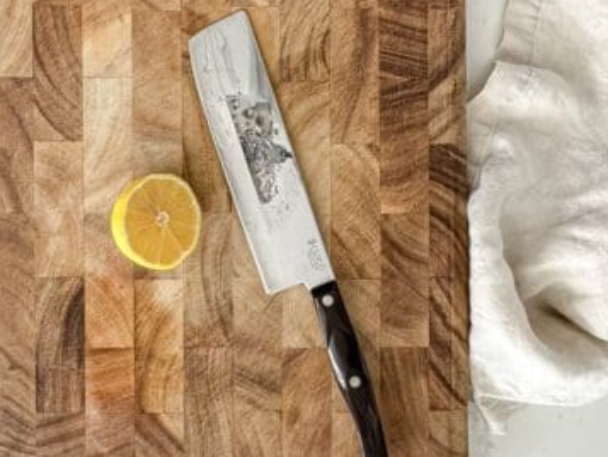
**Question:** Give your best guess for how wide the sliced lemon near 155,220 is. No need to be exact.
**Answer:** 6 centimeters

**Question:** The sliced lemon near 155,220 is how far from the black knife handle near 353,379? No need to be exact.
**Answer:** Just about 17 centimeters.

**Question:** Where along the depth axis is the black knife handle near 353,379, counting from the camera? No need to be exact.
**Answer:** Estimated at 105 centimeters.

